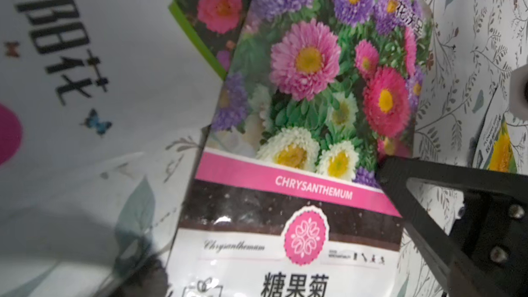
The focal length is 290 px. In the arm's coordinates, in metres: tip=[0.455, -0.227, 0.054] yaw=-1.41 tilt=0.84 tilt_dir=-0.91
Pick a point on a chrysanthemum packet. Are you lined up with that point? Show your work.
Chrysanthemum packet: at (304, 120)
Where the gripper would land if lowered straight down: (248, 237)
Error right in the picture ≈ 0.030 m
Error up in the picture ≈ 0.042 m
Picture right, in the arm's axes = (cos(yaw), sin(yaw)) = (cos(-1.41), sin(-1.41)) = (0.160, -0.987)
Picture up, in the arm's axes = (-sin(yaw), cos(yaw)) = (0.987, 0.160)
Move = error right * picture right + error up * picture up = 0.030 * (0.160, -0.987) + 0.042 * (0.987, 0.160) = (0.046, -0.023) m
New position = tip + move = (0.455, -0.227) + (0.046, -0.023) = (0.501, -0.250) m
Distance to move = sqrt(0.046^2 + (-0.023)^2) = 0.051 m
Lined up (within 0.02 m)? 0.051 >= 0.02, so no
